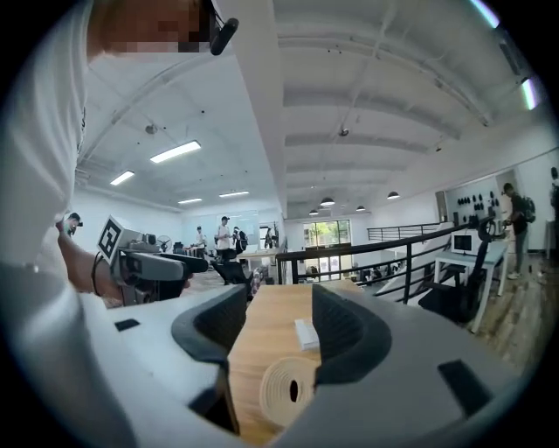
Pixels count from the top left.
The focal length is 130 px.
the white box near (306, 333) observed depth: 44.1 centimetres
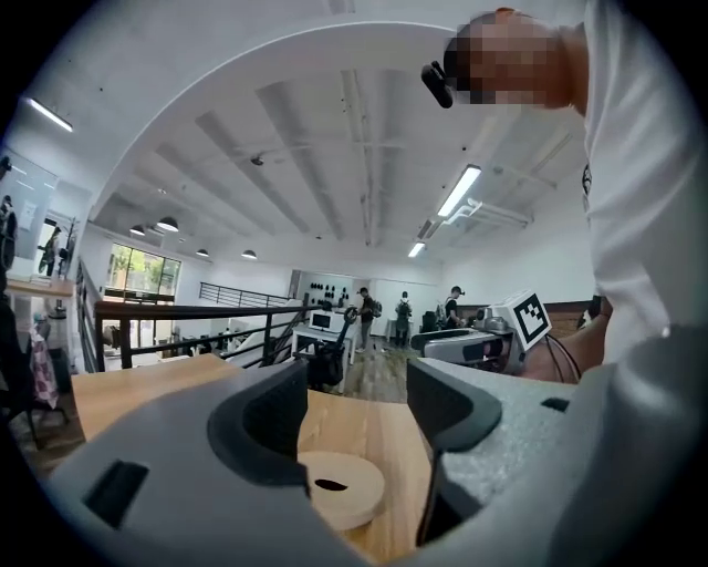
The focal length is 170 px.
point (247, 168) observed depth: 293.0 centimetres
